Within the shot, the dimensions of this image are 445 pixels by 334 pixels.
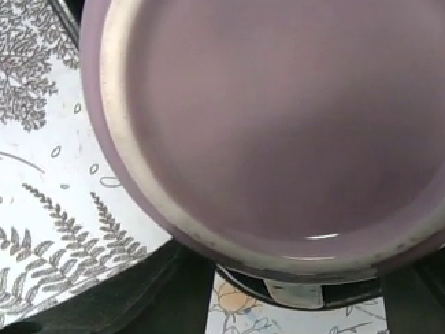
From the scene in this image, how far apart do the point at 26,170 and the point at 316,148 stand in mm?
156

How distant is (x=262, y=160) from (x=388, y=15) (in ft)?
0.112

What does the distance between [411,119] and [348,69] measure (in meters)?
0.014

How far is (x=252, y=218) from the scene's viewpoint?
104 mm

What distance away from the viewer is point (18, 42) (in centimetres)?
19.9

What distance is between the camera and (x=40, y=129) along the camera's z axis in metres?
0.212

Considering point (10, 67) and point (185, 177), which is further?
point (10, 67)

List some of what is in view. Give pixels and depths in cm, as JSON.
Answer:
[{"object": "lavender mug", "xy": [308, 63], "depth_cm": 9.1}]

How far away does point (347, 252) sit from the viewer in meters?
0.101

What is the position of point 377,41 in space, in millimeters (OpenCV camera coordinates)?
(26, -21, 86)

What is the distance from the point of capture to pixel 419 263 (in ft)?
0.338

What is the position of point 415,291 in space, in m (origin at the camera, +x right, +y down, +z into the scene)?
(0.037, 0.024, 0.099)

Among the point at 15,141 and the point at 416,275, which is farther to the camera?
the point at 15,141

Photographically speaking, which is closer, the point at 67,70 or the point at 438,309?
the point at 438,309

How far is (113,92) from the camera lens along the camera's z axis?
9.8 cm

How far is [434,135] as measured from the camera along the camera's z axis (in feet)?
0.293

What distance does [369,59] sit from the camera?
8.8 cm

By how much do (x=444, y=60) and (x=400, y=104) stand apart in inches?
0.40
